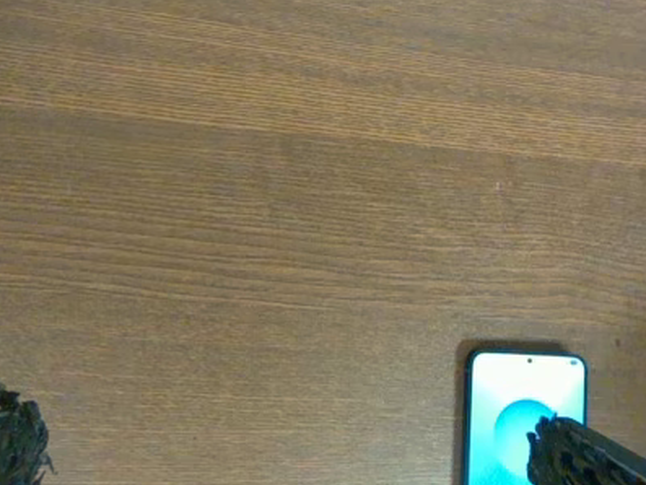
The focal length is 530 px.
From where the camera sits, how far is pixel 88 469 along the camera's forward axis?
282 millimetres

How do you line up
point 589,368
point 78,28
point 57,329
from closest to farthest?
point 57,329, point 78,28, point 589,368

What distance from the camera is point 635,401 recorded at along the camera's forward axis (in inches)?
13.62

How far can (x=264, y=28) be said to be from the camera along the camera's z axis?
33.4 centimetres

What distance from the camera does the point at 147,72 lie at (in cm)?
31.7

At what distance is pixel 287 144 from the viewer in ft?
1.072

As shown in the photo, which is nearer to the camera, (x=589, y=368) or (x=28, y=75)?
(x=28, y=75)

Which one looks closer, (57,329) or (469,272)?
(57,329)

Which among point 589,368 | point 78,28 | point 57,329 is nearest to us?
point 57,329

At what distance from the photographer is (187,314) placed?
11.93 inches

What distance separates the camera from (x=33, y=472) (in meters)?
0.092

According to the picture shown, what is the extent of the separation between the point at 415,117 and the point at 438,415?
0.613 feet

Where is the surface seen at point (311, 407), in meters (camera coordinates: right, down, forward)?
(-0.007, 0.097, 0.309)

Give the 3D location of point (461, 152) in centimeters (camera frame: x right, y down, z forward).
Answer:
(8.9, -5.8, 34.7)

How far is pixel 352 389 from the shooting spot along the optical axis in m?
0.314

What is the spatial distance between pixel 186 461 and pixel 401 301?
15.6cm

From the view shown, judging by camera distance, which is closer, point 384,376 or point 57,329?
point 57,329

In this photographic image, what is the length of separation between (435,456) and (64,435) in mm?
215

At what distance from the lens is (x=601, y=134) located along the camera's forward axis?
1.204 feet

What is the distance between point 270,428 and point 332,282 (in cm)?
9.3

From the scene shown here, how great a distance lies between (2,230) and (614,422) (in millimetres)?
391

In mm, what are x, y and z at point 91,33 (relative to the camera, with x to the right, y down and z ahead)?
(-139, -126, 314)

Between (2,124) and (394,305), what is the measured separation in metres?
0.255
